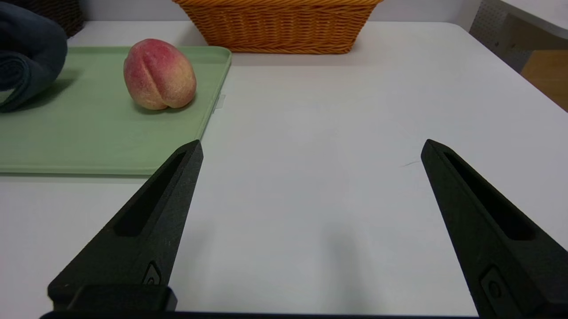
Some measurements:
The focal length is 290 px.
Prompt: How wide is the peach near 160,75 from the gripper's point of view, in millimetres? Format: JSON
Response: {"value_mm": 69}

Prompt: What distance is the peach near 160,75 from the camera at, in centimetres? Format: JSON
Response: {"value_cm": 28.7}

